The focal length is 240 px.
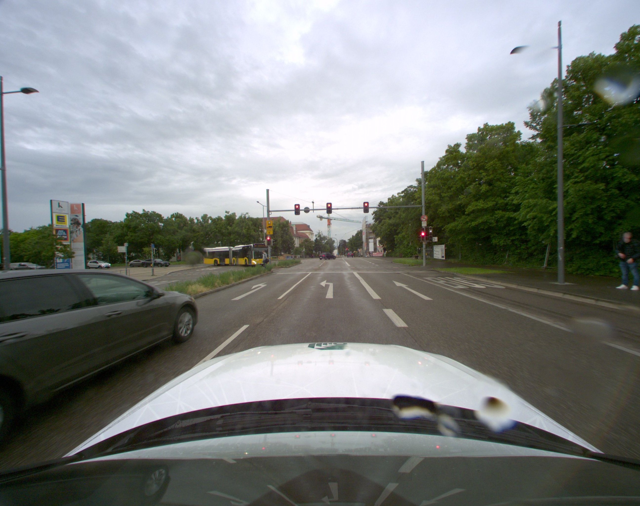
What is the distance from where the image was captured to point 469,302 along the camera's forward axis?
7248 mm

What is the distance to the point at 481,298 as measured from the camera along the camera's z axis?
25.6ft

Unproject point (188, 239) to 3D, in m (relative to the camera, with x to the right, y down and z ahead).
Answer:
(-38.68, -3.45, 68.15)

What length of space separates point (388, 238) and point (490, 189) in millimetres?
36653

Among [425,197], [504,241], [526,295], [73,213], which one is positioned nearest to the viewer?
[526,295]

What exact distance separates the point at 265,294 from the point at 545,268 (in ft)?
54.4

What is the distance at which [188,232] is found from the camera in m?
69.3

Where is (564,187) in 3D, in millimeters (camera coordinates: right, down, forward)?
(11140, -2929, 11110)

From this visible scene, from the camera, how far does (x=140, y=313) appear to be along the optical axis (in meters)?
3.38

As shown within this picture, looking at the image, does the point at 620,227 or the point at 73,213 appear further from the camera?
the point at 73,213

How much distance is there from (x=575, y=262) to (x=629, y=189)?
372cm

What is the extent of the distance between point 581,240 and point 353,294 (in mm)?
12311

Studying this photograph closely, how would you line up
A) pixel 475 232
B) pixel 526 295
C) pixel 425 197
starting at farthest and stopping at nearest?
1. pixel 425 197
2. pixel 475 232
3. pixel 526 295

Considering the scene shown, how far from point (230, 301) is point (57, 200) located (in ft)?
136

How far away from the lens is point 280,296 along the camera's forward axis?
8.36 meters

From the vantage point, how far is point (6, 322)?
224 cm

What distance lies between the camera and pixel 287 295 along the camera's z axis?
832 cm

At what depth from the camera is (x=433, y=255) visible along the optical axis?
32237 mm

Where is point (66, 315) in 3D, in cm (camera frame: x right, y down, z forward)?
(-262, 64, 243)

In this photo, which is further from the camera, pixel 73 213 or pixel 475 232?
pixel 73 213

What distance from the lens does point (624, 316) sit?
5.55 meters

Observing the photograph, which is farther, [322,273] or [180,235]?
[180,235]

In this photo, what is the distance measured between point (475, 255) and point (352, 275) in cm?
1325
